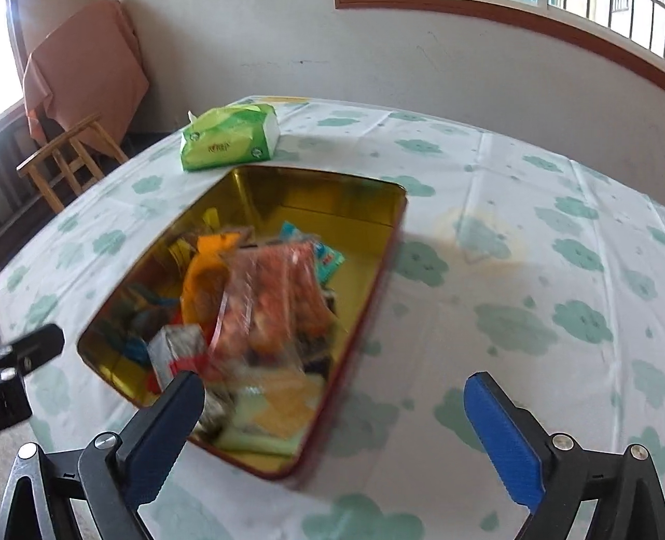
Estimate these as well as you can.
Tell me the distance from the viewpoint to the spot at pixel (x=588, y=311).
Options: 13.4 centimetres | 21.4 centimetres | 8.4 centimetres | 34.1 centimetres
21.4 centimetres
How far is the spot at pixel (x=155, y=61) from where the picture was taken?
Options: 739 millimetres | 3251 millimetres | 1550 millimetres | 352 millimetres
1550 millimetres
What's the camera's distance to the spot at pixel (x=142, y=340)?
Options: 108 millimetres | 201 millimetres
201 millimetres
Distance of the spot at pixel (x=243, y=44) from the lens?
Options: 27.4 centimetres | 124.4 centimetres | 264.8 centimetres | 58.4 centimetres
124.4 centimetres
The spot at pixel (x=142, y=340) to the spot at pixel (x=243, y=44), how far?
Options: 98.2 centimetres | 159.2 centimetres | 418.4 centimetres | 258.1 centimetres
159.2 centimetres
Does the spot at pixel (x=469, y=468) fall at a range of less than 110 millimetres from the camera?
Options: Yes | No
No
